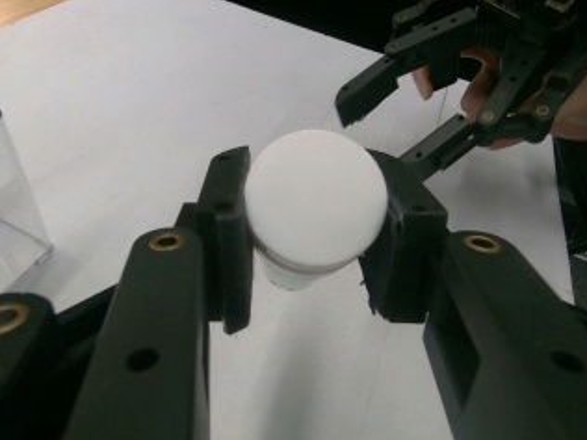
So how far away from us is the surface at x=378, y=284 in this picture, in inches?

It's about 3.8 inches away.

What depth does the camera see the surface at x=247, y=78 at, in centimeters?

Roughly 36.5 centimeters.

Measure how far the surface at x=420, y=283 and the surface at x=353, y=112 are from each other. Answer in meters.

Straight line: 0.158 meters.

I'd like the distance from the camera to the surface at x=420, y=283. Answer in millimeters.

90 millimeters or so.

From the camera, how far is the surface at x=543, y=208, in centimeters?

Its depth is about 31.9 centimeters.

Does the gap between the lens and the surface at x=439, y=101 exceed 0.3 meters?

Yes.

